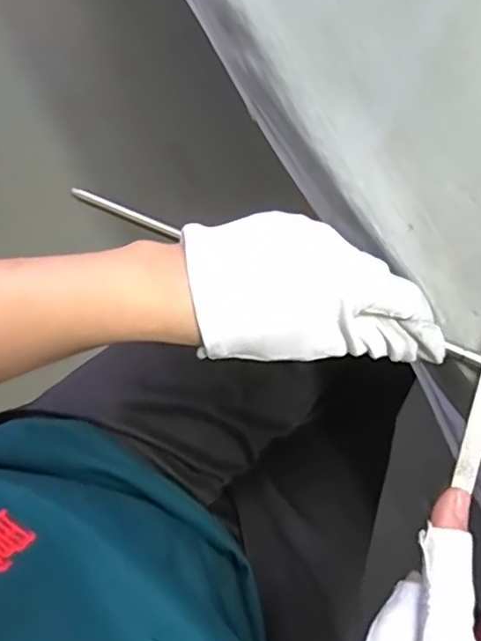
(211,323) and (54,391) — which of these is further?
(54,391)

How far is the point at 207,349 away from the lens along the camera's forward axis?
10.79 inches

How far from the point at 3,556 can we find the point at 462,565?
7.11 inches

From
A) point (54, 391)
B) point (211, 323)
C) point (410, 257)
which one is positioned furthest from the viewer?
point (54, 391)

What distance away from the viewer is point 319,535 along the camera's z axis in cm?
48.4

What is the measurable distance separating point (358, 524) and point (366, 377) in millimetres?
119

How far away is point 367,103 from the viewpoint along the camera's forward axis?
0.31 metres

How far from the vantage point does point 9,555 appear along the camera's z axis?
214 millimetres

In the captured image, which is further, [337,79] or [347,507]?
[347,507]

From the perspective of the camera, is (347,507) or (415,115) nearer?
(415,115)

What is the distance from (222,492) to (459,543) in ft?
0.82

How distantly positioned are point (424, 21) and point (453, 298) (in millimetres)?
153

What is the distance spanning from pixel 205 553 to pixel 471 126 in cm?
30.6

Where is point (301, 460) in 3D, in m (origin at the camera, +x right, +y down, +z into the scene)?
(0.052, 0.114, 0.517)

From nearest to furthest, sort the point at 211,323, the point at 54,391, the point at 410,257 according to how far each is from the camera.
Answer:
the point at 211,323, the point at 410,257, the point at 54,391

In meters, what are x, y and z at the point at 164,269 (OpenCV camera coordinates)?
(-0.034, -0.023, 0.271)

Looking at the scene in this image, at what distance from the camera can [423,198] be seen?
305 mm

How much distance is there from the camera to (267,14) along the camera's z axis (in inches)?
12.68

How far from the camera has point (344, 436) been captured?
0.53 meters

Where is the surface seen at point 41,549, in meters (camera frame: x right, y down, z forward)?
(-0.068, 0.078, 0.221)

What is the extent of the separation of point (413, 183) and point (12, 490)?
229 mm

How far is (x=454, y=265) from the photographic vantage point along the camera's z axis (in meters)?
0.30

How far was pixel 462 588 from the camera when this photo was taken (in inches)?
10.24
